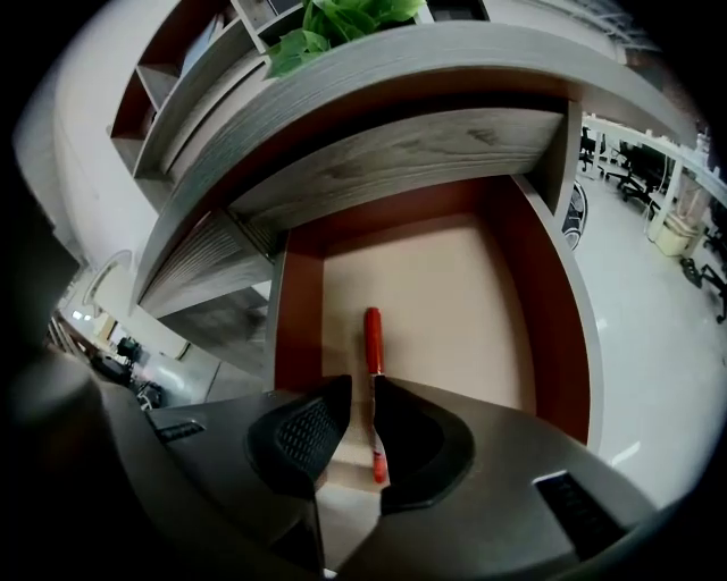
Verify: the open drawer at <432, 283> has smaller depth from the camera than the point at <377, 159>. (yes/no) no
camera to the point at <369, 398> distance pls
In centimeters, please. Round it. about 12 centimeters
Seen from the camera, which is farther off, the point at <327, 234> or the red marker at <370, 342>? the point at <327, 234>
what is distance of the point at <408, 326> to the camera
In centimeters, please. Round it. about 13 centimeters
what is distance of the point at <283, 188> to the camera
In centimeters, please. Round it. about 9 centimeters
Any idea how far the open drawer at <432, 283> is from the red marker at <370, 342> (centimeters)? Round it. about 7 centimeters
